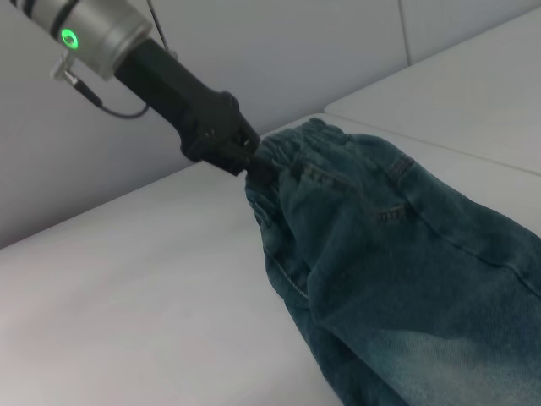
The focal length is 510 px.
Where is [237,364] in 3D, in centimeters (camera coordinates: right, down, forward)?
(-2.9, 11.7, 37.7)

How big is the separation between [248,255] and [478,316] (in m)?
0.240

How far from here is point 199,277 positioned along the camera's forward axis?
0.499 m

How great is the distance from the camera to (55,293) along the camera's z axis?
55.7 cm

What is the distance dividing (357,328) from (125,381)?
0.606 feet

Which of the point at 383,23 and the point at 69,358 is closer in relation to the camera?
the point at 69,358

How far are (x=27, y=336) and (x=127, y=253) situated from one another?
13.6cm

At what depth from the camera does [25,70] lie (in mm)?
668

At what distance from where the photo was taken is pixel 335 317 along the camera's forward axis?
1.204 feet

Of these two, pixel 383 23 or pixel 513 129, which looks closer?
pixel 513 129

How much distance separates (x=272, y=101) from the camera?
2.736 ft

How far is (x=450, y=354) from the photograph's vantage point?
1.021ft

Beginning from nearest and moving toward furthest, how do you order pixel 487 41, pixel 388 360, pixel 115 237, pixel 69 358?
pixel 388 360
pixel 69 358
pixel 115 237
pixel 487 41

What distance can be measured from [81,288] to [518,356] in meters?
0.430

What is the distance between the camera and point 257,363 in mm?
372

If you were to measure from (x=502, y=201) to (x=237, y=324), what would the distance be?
258 mm

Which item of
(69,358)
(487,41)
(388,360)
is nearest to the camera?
(388,360)

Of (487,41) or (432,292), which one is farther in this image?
(487,41)

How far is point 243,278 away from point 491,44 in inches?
26.43

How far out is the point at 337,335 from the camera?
1.158 ft

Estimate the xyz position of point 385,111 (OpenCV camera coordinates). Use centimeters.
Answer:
(16.3, -13.9, 76.7)

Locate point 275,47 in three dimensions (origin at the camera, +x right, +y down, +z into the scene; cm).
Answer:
(-0.1, -24.4, 80.0)

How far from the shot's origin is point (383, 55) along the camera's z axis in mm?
888
